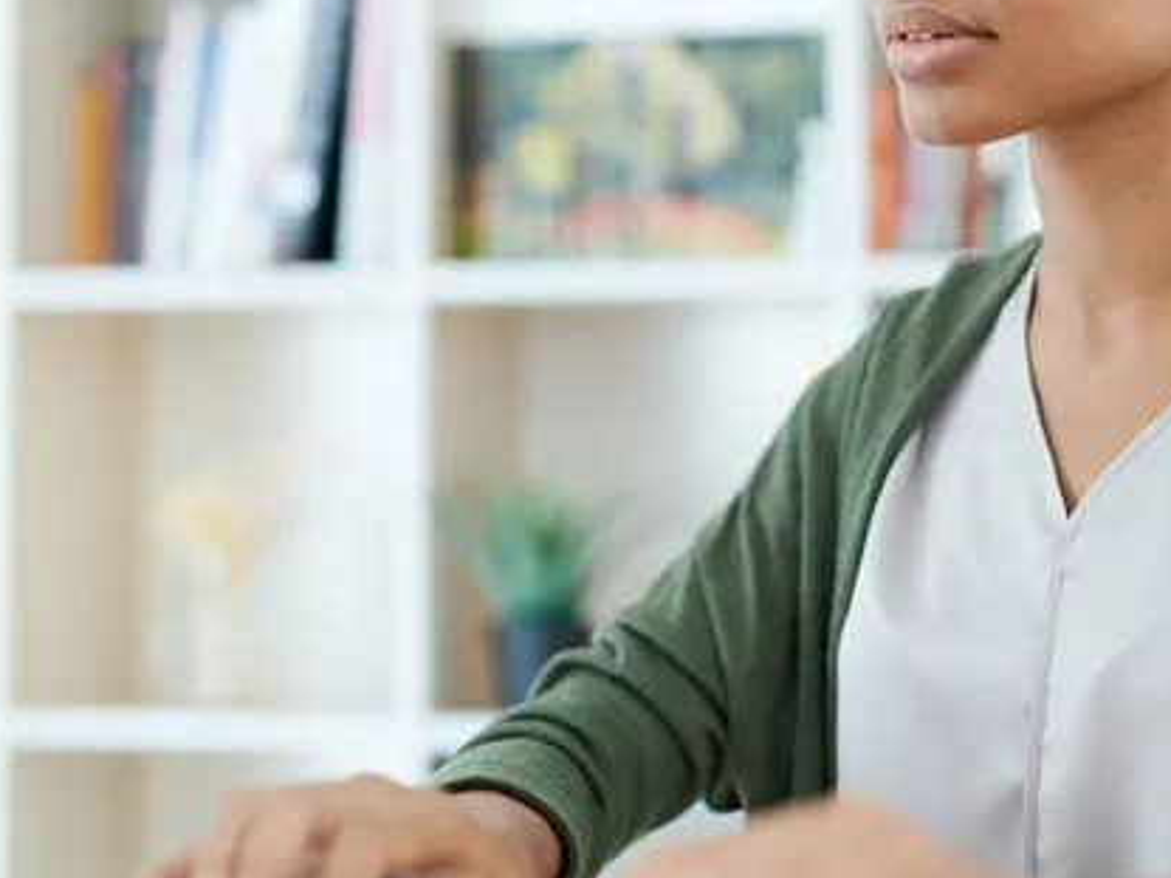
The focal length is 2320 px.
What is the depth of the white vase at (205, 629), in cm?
264.3
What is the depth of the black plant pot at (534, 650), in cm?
240.8
